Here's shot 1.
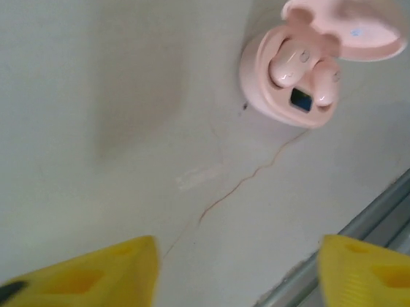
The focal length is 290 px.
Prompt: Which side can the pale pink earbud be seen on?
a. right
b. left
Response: a. right

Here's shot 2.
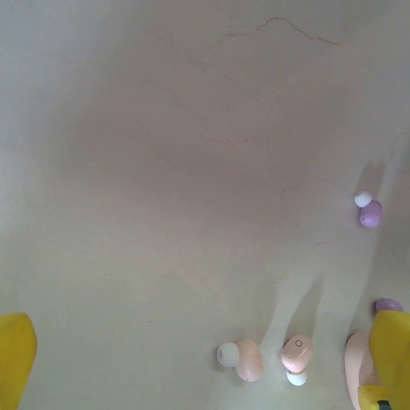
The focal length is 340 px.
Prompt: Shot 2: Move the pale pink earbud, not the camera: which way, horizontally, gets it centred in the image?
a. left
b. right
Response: a. left

